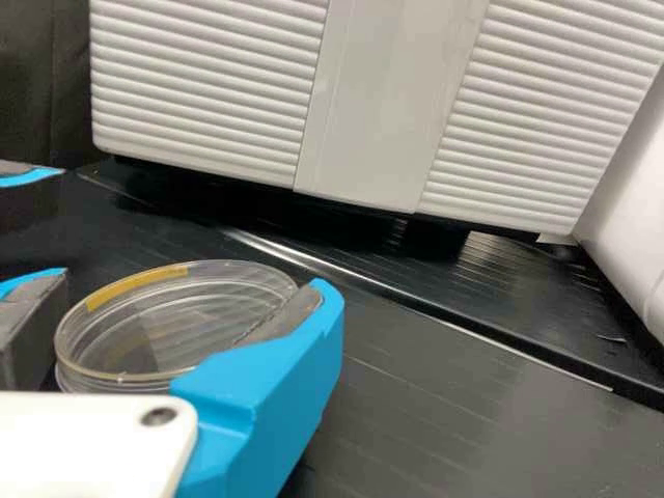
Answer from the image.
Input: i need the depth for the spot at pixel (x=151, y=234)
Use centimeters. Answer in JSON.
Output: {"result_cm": 25.2}
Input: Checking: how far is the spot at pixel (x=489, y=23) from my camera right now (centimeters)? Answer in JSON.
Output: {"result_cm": 23.0}
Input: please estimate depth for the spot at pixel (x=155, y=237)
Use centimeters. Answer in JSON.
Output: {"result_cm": 25.0}
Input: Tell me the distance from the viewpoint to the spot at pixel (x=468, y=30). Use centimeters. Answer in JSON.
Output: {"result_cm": 23.1}
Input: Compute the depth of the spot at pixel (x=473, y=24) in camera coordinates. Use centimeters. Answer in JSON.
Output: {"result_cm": 22.9}
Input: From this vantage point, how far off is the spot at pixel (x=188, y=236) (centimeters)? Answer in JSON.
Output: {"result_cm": 25.8}
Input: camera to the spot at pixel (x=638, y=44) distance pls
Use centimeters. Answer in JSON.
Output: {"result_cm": 23.9}
